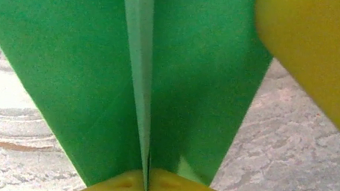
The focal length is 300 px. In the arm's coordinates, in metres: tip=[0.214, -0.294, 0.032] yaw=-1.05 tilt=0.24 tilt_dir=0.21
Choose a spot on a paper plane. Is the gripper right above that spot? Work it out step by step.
Paper plane: pixel (70, 29)
Spot straight below the gripper: (143, 167)
Offset right in the picture ~ -0.023 m
Offset up in the picture ~ 0.049 m
Picture right, in the arm's axes = (cos(yaw), sin(yaw)) = (cos(-1.05), sin(-1.05)) = (0.498, -0.867)
Picture up, in the arm's axes = (-sin(yaw), cos(yaw)) = (0.867, 0.498)
Move = offset right * picture right + offset up * picture up = -0.023 * (0.498, -0.867) + 0.049 * (0.867, 0.498) = (0.031, 0.044) m
New position = tip + move = (0.214, -0.294) + (0.031, 0.044) = (0.245, -0.250) m
Distance to move = sqrt(0.031**2 + 0.044**2) = 0.054 m
Lined up (within 0.02 m)? 0.054 >= 0.02, so no
